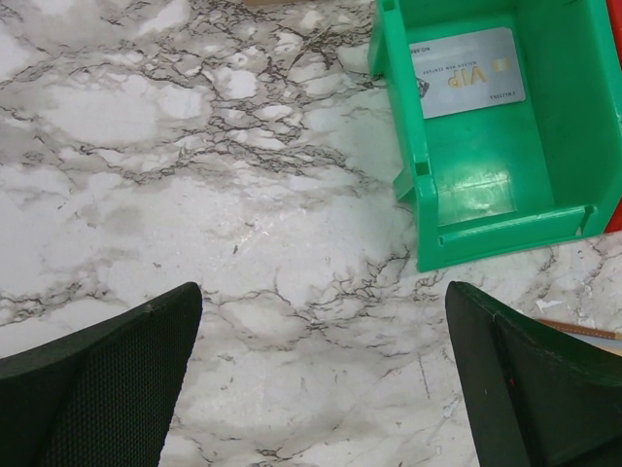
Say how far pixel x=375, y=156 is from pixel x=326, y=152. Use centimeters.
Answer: about 3.5 cm
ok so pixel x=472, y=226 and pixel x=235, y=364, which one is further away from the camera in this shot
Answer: pixel x=235, y=364
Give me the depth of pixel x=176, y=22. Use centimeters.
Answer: about 31.0 cm
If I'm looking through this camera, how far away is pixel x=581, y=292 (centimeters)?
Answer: about 27.9 cm
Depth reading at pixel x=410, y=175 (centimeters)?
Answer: about 23.0 cm
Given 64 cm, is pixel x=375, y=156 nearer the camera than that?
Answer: yep
